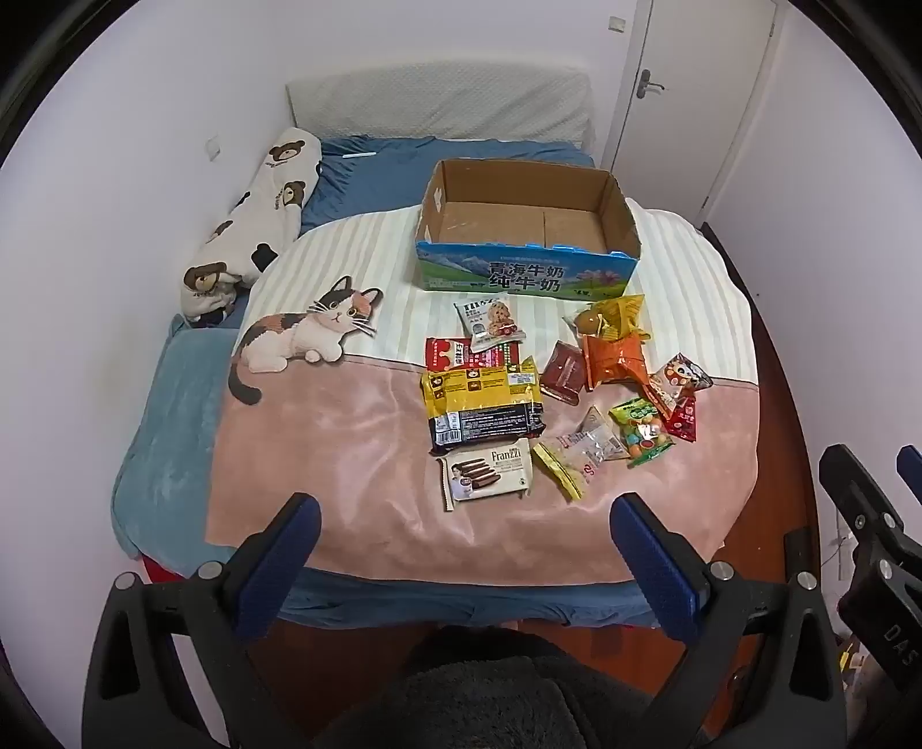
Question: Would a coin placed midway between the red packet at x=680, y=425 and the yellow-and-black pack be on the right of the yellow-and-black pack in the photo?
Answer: yes

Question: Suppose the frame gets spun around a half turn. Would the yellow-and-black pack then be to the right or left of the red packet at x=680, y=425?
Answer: right

